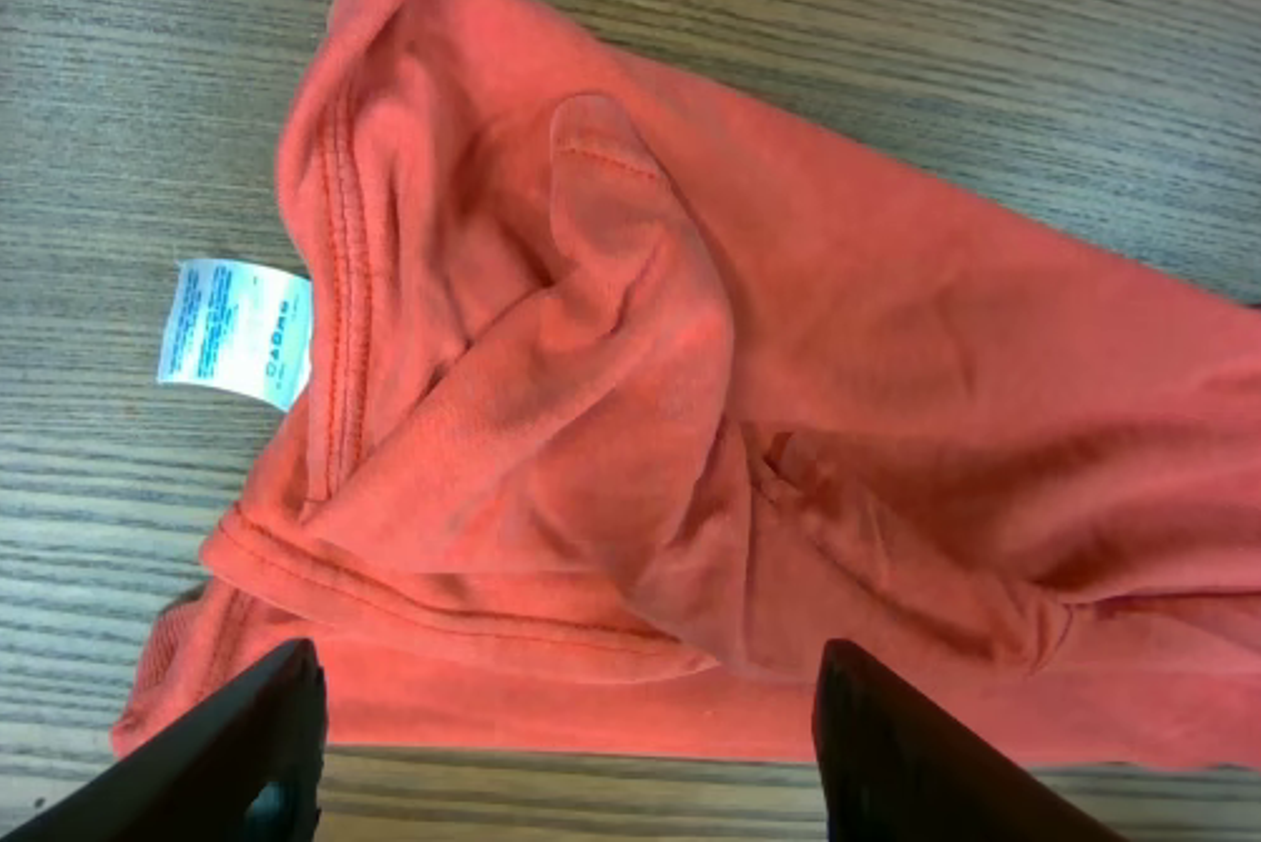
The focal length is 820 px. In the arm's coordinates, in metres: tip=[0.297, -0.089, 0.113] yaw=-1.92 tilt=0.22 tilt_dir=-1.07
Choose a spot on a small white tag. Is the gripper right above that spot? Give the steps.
Small white tag: at (237, 335)
Going straight down, the gripper lands at: (511, 426)
Error right in the image ≈ -0.065 m
Error up in the image ≈ 0.015 m
Image right, in the arm's axes = (cos(yaw), sin(yaw)) = (cos(-1.92), sin(-1.92)) = (-0.342, -0.940)
Image up, in the arm's axes = (-sin(yaw), cos(yaw)) = (0.940, -0.342)
Move = error right · image right + error up · image up = -0.065 · (-0.342, -0.940) + 0.015 · (0.940, -0.342) = (0.036, 0.056) m
Target = tip + move = (0.297, -0.089) + (0.036, 0.056) = (0.333, -0.033) m
Length of the move = √(0.036² + 0.056²) = 0.067 m
Lined up (within 0.02 m)? 0.067 ≥ 0.02, so no
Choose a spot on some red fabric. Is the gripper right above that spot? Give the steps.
Red fabric: at (739, 410)
Going straight down, the gripper lands at: (511, 426)
Error right in the image ≈ 0.062 m
Error up in the image ≈ -0.007 m
Image right, in the arm's axes = (cos(yaw), sin(yaw)) = (cos(-1.92), sin(-1.92)) = (-0.342, -0.940)
Image up, in the arm's axes = (-sin(yaw), cos(yaw)) = (0.940, -0.342)
Move = error right · image right + error up · image up = 0.062 · (-0.342, -0.940) + (-0.007) · (0.940, -0.342) = (-0.028, -0.056) m
Target = tip + move = (0.297, -0.089) + (-0.028, -0.056) = (0.269, -0.145) m
Length of the move = √((-0.028)² + (-0.056)²) = 0.063 m
Lined up (within 0.02 m)? 0.063 ≥ 0.02, so no
